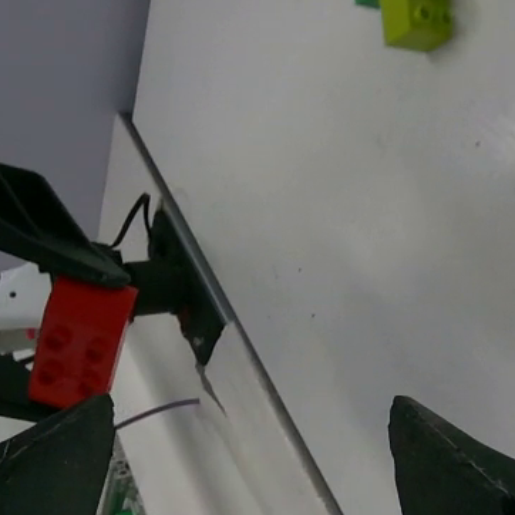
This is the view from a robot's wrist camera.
the yellow-green lego at (416,22) from gripper fingertips (centimetres): 24.0
approach-axis distance from fingertips to the red lego at (86,317) (centimetres): 6.5
the red lego at (86,317) horizontal side vs hand: left
